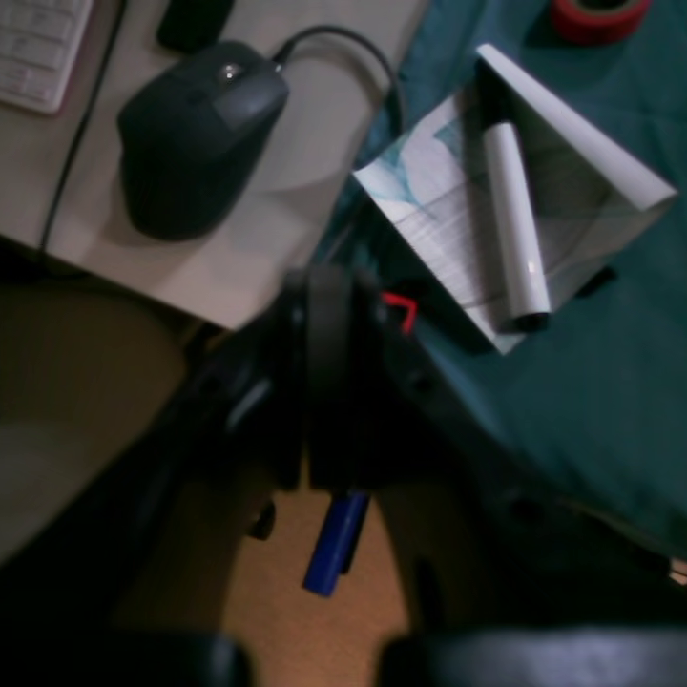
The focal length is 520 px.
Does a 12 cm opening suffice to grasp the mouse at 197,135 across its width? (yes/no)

yes

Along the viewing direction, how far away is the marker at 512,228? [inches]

9.6 in

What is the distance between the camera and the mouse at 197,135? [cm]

26.5 cm

